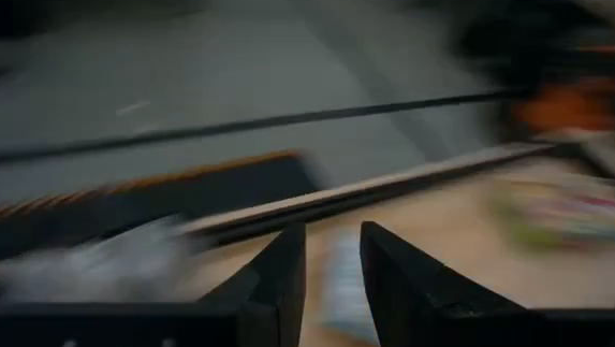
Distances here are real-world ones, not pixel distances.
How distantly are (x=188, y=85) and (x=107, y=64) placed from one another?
415 millimetres

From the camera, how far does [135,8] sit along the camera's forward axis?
2.18 meters

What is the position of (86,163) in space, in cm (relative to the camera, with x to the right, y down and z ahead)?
(-88.2, -3.8, 137.5)

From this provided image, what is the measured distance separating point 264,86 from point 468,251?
1.69 meters

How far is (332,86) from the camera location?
2.16m

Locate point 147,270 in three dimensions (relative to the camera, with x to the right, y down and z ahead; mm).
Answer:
(-115, 70, 247)

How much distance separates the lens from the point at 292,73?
213.5 cm

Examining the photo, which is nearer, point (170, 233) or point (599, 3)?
point (170, 233)

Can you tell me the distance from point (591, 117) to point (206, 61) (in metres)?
2.28

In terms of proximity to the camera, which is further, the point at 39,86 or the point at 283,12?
the point at 283,12

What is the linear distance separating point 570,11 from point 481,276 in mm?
3048

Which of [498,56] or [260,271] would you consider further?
[498,56]

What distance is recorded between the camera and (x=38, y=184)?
1.27 meters

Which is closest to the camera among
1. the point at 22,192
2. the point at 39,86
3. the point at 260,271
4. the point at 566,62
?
the point at 260,271

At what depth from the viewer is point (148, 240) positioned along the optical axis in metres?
0.25

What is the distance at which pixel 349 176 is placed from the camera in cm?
168.4

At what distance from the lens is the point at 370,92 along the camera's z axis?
7.299ft

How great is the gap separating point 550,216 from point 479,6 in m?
2.92

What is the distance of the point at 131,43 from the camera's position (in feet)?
6.35

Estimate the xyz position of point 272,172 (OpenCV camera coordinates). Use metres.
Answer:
(-0.153, -0.004, 1.502)

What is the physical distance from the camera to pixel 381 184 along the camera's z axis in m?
0.48

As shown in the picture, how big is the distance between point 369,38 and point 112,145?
2.06 m

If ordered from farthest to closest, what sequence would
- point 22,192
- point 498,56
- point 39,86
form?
point 498,56
point 39,86
point 22,192
